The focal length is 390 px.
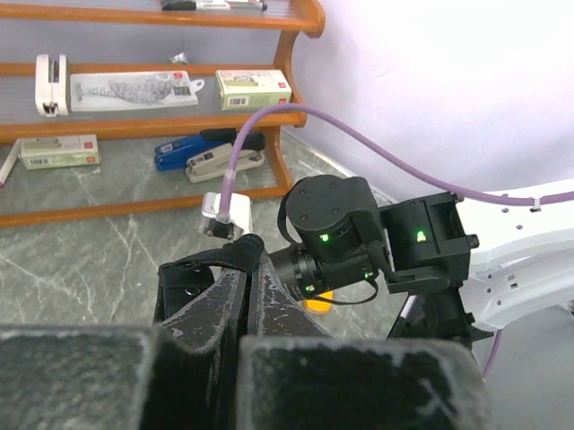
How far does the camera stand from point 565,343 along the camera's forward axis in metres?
0.691

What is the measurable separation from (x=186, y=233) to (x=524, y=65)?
1.871 ft

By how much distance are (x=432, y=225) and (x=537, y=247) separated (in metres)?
0.089

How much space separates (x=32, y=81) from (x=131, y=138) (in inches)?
7.67

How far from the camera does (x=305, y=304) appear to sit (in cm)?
59.6

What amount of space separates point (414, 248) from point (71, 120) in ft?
1.516

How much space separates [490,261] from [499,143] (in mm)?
396

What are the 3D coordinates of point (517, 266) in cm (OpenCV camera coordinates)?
(26.5, 5.9, 45.3)

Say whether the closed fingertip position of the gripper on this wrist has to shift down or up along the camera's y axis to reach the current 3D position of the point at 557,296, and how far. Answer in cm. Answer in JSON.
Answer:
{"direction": "down", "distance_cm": 7.0}

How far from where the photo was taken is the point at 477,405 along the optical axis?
3.2 cm

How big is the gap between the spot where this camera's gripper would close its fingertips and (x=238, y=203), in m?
0.211

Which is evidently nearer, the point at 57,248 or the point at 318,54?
the point at 57,248

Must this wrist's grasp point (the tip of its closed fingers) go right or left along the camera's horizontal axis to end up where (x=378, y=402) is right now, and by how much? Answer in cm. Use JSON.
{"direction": "right", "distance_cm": 2.0}

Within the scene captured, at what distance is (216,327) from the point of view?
8.0 centimetres

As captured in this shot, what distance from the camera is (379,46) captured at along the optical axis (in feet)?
2.189

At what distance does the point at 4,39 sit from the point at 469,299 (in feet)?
2.378

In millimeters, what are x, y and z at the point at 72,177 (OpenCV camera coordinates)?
(-362, -63, 633)

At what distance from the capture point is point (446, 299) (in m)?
0.506

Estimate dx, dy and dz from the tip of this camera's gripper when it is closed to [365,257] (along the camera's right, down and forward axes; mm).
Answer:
(83, 20, 204)

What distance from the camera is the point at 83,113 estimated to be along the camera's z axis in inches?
20.46

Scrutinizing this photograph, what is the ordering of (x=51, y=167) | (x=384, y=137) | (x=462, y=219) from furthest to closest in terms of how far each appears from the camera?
(x=384, y=137) > (x=51, y=167) > (x=462, y=219)

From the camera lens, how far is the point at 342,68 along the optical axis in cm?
72.8

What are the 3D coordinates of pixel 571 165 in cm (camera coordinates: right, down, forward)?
(44.8, -7.8, 62.4)

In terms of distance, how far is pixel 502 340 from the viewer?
66.2 cm

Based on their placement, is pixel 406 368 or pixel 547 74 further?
pixel 547 74

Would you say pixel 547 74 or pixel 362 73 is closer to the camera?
pixel 547 74

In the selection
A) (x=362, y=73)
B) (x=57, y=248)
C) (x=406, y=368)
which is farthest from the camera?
(x=362, y=73)
